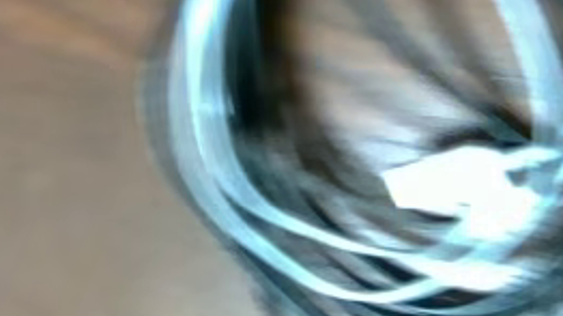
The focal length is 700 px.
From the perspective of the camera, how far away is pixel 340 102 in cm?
20.5

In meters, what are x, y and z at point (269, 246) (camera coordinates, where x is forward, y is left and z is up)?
(0.237, 0.003, -0.030)

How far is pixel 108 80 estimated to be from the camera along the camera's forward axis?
0.829 feet

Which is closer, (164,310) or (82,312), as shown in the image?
(164,310)

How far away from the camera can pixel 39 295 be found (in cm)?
31.6

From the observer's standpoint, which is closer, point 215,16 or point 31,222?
point 215,16

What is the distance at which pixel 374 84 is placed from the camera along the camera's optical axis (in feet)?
0.647

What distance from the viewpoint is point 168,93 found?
0.240 metres

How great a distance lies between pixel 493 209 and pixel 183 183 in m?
0.110

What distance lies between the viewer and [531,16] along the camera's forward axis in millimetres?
168

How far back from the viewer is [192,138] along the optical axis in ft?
0.787

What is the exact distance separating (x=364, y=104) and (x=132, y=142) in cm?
9.4

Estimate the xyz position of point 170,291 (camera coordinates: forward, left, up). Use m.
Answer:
(0.270, 0.041, -0.050)

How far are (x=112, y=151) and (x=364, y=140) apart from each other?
0.336 feet

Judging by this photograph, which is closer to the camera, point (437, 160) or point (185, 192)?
point (437, 160)

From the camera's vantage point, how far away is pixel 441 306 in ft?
0.680

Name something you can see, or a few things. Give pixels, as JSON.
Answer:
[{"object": "thin white cable", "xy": [209, 97]}]

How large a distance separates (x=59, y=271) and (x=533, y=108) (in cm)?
21.1
